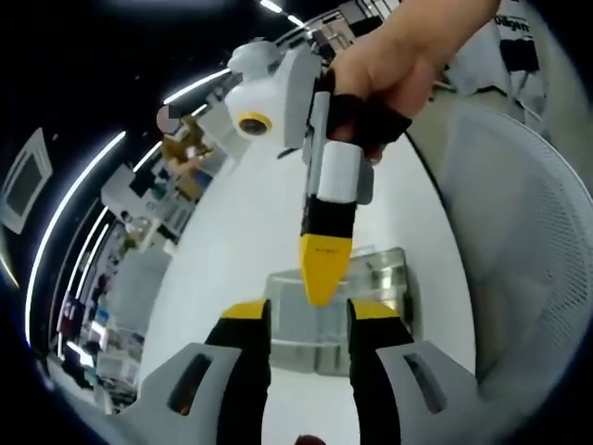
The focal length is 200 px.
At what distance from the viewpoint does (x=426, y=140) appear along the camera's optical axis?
1.451 metres

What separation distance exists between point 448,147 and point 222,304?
1.885ft

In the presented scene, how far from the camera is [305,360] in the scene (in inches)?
8.45

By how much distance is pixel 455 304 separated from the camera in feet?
0.582

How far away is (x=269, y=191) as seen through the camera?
2.104 ft

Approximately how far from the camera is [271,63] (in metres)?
0.106

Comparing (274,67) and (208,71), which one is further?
(208,71)

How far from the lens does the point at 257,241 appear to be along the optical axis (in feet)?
1.653

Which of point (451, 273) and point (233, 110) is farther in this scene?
point (451, 273)

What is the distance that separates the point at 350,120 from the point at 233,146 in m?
1.163

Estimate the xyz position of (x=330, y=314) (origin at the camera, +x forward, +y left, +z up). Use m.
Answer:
(0.253, -0.035, -0.140)

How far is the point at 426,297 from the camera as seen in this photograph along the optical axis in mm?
209

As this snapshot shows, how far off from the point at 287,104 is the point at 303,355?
0.286 meters

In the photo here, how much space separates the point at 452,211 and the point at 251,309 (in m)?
0.323

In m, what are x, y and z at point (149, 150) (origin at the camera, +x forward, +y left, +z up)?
(3.013, 3.282, 1.375)

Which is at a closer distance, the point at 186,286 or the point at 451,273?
the point at 451,273

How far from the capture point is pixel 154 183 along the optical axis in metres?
2.846

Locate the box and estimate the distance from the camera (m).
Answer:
(384, 278), 0.238 m
